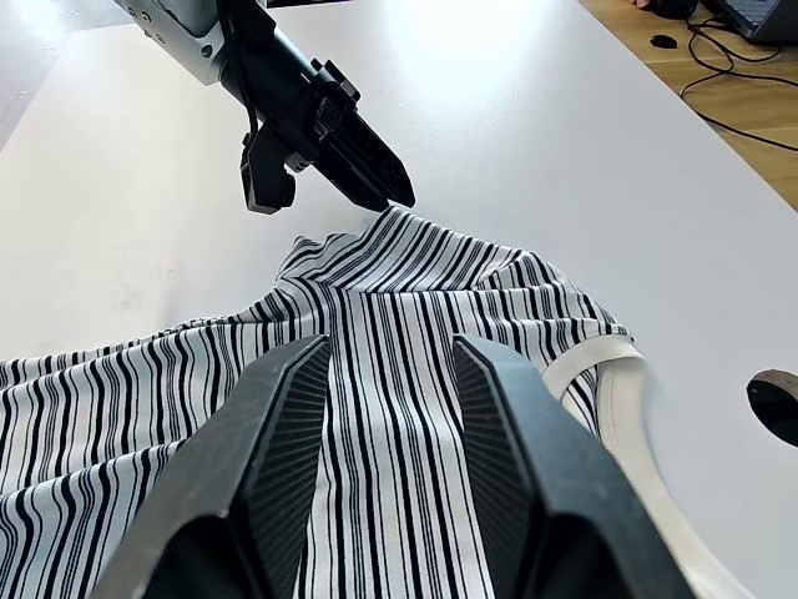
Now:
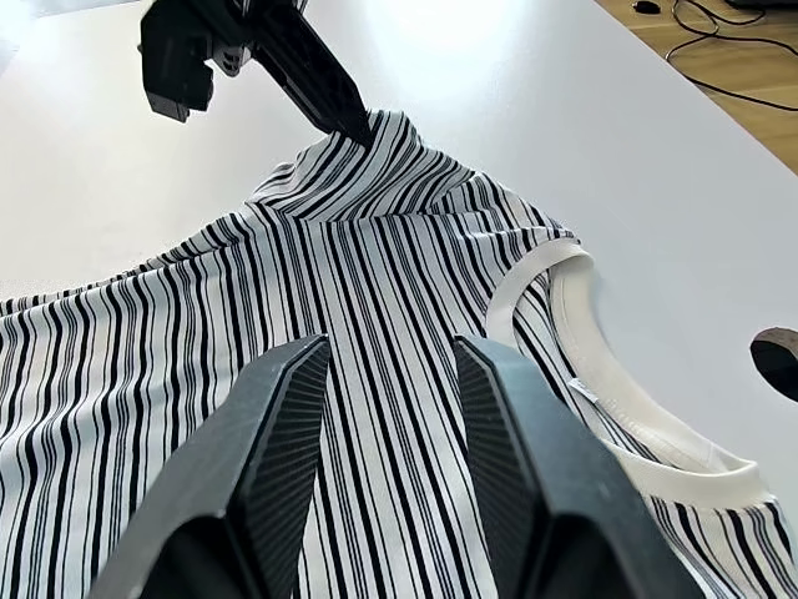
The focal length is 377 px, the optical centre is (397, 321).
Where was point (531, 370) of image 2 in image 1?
on the gripper
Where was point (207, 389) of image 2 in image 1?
hidden
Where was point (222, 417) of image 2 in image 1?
on the gripper
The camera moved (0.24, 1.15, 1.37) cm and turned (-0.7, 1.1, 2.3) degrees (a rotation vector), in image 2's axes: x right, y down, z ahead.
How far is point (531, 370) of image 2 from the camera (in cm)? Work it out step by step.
Same point in image 1: it moves with the camera, so can't triangulate
Depth by eye ≈ 7.6 cm
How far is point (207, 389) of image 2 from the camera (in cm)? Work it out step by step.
Same point in image 1: hidden, so can't triangulate
Depth by eye ≈ 20.6 cm
